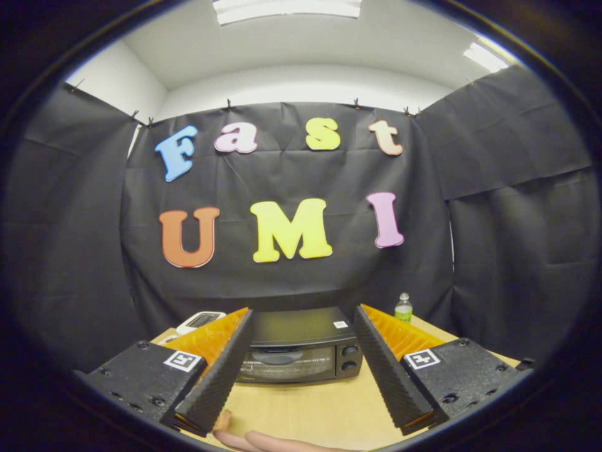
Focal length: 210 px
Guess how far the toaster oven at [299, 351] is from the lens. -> 36.4 centimeters
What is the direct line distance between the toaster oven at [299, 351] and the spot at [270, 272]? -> 53.1 centimeters
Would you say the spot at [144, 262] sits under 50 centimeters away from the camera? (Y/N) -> N
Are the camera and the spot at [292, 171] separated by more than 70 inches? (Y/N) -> N
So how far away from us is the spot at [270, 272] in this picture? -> 87.3 centimeters
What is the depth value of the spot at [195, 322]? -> 55.8 centimeters
